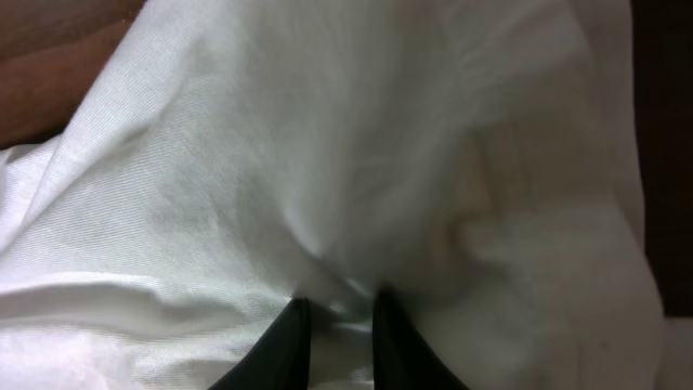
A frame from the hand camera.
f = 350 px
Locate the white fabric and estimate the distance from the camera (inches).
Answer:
x=324, y=141, 3.5 inches
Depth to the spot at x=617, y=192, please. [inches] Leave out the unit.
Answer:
3.3
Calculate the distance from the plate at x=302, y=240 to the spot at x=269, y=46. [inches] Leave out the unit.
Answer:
not in frame
